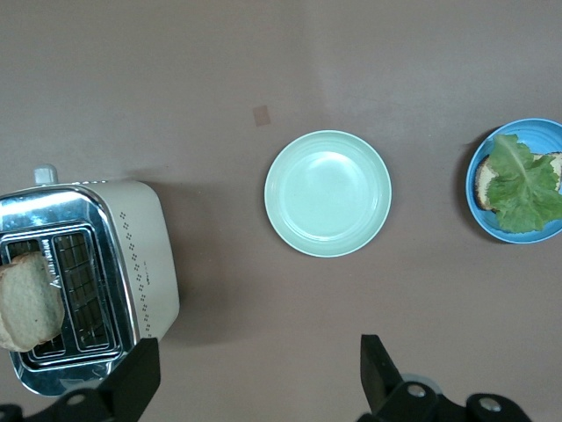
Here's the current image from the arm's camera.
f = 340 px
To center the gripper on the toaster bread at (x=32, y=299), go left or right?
left
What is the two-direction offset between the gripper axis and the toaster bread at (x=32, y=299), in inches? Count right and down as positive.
(-10.6, 2.0)
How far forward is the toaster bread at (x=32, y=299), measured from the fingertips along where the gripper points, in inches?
8.1
